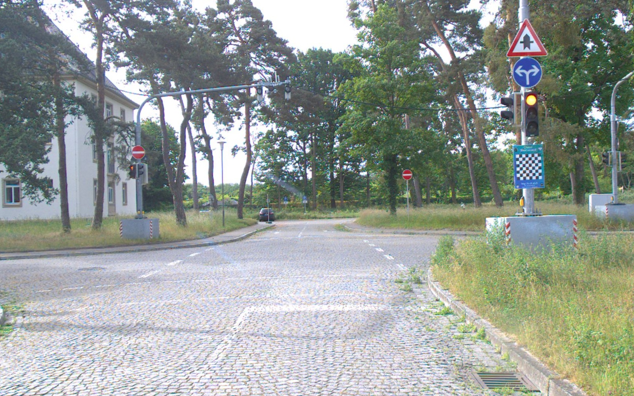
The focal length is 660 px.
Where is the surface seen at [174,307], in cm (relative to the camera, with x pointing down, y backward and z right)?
(168, -1073, -230)

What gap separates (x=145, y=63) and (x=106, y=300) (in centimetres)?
2153

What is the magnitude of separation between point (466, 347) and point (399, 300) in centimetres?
347

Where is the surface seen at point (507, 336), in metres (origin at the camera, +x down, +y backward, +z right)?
(1.49, -7.38, 2.15)

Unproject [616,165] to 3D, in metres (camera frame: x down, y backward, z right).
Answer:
(-1.47, -30.88, 14.15)

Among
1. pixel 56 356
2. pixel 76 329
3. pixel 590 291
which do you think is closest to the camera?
pixel 56 356

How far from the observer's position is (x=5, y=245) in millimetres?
28231

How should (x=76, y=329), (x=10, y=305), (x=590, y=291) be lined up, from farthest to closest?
(x=10, y=305)
(x=76, y=329)
(x=590, y=291)

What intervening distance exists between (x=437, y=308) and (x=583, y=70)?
33714mm

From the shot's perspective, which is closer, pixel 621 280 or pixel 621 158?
pixel 621 280

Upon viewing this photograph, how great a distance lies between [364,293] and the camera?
11.6 metres

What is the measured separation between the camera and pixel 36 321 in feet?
35.0

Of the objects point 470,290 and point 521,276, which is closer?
point 521,276

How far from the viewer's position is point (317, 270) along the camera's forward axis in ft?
51.6

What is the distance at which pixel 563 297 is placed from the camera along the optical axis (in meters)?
8.22

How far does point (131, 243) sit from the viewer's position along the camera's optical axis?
1132 inches

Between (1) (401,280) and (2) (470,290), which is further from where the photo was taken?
(1) (401,280)

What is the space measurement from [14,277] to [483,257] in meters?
12.7

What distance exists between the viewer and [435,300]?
10.7 meters

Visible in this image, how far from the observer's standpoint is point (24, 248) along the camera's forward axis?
86.6ft

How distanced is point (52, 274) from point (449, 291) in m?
11.3

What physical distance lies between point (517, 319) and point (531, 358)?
2.91ft

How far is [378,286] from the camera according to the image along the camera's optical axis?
40.9 feet
